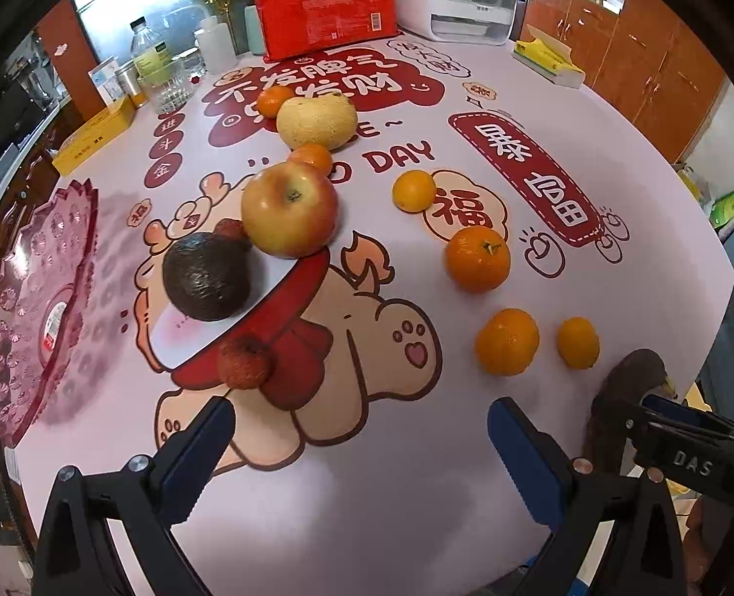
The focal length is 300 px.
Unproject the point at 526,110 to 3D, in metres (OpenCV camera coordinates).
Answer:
(0.226, -0.267, 0.323)

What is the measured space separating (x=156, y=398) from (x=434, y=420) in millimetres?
189

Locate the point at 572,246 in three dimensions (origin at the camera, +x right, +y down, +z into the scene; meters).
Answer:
(0.183, -0.048, 0.221)

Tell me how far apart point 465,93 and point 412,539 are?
0.480 m

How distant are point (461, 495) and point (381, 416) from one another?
0.071m

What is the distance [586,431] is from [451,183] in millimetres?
227

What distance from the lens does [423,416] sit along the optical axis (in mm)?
166

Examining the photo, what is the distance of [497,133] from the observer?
0.289 m

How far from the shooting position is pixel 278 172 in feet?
0.571

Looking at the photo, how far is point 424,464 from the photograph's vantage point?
0.505 ft

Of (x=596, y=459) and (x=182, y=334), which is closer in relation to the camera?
(x=596, y=459)

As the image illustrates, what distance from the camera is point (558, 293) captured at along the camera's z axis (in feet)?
0.660

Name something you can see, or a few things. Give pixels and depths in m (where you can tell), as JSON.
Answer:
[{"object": "red carton pack", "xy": [324, 15]}, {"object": "dark avocado", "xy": [207, 275], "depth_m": 0.158}, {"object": "small red lychee", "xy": [243, 362], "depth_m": 0.156}, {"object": "yellow box", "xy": [97, 133]}, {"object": "white appliance", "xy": [473, 10]}, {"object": "yellow pear", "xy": [317, 121], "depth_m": 0.221}]

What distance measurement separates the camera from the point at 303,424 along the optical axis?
0.164 metres

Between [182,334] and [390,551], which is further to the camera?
[182,334]

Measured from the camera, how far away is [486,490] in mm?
145

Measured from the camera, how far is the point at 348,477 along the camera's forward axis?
151mm

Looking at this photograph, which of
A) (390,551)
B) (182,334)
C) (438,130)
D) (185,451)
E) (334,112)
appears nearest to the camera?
(185,451)
